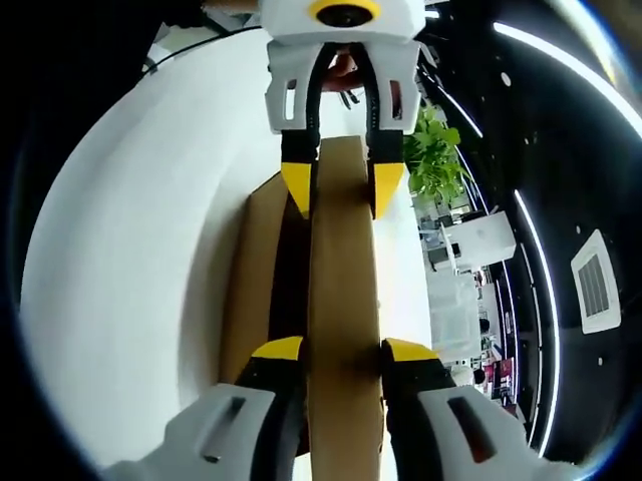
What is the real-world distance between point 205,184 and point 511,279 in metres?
6.499

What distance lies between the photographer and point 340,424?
0.272ft

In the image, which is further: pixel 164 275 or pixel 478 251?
pixel 478 251

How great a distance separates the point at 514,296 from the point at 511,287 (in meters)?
0.282

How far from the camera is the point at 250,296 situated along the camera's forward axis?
185mm

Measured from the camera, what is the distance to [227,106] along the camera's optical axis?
265mm

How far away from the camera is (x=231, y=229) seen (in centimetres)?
23.8

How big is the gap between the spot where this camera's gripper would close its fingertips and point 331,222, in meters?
0.074

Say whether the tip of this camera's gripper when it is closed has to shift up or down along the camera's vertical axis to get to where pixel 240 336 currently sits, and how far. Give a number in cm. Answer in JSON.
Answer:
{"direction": "down", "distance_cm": 3.2}

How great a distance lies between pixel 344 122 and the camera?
0.659m

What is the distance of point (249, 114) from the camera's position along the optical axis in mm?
304

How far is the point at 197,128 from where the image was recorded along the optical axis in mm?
216

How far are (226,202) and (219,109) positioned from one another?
170mm

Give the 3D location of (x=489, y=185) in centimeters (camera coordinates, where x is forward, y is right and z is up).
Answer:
(441.1, 411.6, 156.0)

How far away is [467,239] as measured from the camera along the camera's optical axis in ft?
15.714

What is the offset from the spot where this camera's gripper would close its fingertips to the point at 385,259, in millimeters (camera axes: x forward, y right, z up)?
(478, 137, 12)

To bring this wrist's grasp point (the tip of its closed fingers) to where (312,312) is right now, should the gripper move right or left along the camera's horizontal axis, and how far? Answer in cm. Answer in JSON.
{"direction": "left", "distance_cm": 2.4}

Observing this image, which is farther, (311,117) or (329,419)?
(311,117)

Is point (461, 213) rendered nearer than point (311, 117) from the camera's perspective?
No

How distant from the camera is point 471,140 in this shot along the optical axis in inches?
163.60

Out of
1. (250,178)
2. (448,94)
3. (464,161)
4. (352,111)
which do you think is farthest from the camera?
(464,161)

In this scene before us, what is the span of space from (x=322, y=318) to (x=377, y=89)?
0.489 feet

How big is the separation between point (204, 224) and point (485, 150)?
222.82 inches

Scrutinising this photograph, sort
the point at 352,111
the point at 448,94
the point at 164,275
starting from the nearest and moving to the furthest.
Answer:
the point at 164,275 → the point at 352,111 → the point at 448,94

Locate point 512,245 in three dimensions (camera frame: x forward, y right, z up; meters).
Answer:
(4.030, 4.544, -0.020)

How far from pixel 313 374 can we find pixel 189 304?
6.13 inches

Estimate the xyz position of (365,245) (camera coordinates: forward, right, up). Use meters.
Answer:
(0.135, 0.020, -0.001)
